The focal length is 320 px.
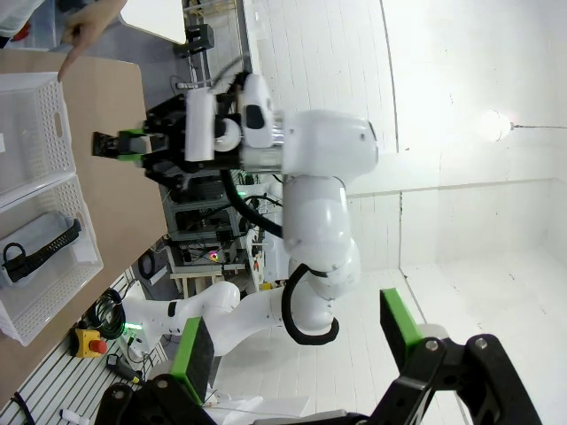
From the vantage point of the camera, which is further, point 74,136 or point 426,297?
point 426,297

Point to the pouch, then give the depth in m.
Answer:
(40, 240), 0.535 m

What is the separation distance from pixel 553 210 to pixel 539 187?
46.1cm

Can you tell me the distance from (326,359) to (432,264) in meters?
2.024

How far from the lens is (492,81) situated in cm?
297.1

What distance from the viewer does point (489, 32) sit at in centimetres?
276.3

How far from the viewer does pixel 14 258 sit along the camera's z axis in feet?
1.437

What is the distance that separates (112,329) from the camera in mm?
815

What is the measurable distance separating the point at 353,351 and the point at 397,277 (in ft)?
4.493

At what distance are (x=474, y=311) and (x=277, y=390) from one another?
217.5 centimetres

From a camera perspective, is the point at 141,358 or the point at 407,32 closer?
the point at 141,358

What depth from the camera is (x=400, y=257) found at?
3.955 metres

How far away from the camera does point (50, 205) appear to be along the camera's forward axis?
0.557 m

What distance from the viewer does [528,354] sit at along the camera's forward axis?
207.0 cm

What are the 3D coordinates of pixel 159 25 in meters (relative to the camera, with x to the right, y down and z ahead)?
(-0.468, -0.766, 1.045)

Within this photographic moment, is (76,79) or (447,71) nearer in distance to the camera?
(76,79)

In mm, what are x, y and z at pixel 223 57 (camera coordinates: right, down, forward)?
(-659, -1976, 3533)

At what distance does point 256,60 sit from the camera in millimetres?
2959
